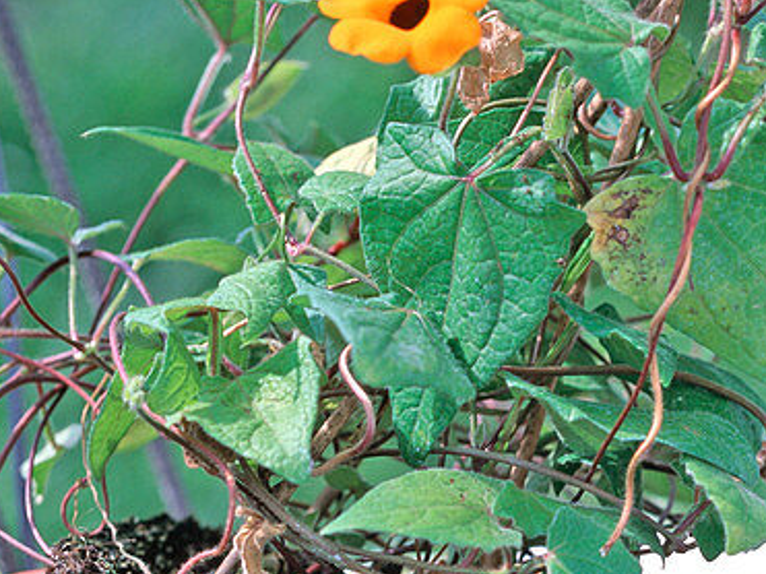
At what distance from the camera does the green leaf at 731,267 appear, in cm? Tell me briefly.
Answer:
Roughly 72.3 cm.
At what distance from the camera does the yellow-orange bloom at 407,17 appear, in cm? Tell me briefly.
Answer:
Roughly 70.0 cm.
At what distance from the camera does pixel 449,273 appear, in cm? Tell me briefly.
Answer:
Roughly 71.4 cm.
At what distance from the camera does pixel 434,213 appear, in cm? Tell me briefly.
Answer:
Roughly 71.2 cm.
